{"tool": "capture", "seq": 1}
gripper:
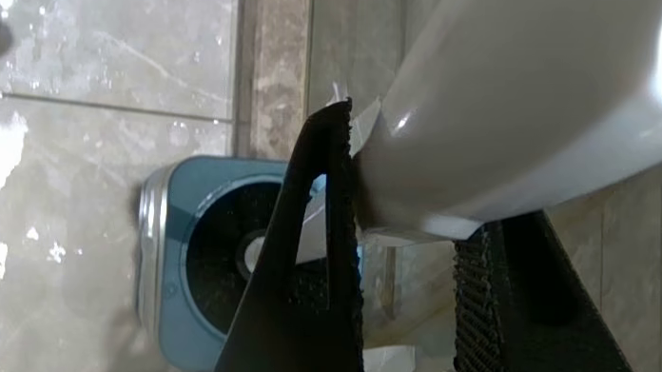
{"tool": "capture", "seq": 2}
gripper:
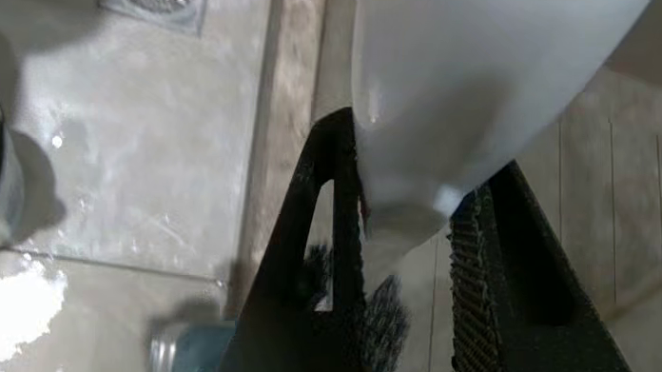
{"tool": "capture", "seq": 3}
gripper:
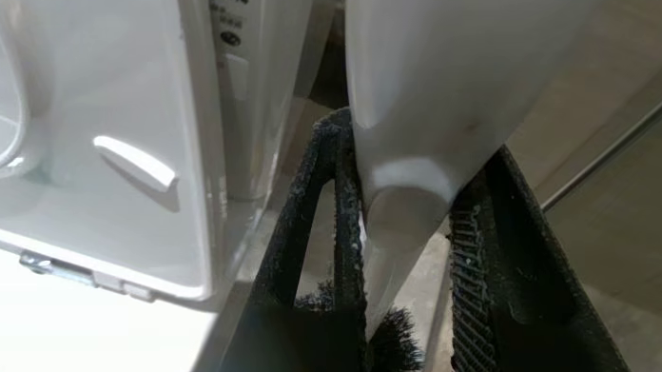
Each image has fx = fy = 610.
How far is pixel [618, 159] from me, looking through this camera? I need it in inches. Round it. Roughly 25 inches.
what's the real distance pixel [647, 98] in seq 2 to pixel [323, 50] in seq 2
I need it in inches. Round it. They're about 19 inches apart.
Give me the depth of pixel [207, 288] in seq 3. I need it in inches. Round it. Pixel [207, 288] in seq 3 sits about 16 inches away.
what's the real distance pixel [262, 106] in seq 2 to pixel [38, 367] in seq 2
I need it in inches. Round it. Around 12 inches.
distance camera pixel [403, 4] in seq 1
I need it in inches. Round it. 19 inches or so.
